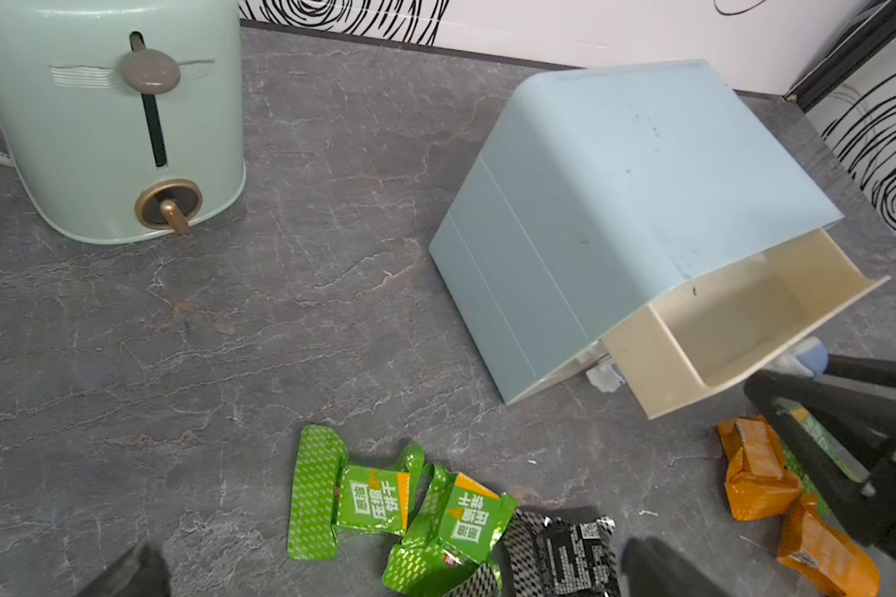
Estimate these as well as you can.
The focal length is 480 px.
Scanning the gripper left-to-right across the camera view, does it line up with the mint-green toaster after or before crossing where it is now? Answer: before
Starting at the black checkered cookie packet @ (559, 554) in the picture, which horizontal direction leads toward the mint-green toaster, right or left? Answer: left
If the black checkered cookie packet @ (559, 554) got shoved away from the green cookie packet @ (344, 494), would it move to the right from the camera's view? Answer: yes
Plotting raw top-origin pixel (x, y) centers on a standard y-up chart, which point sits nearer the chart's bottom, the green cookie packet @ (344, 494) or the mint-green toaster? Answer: the mint-green toaster
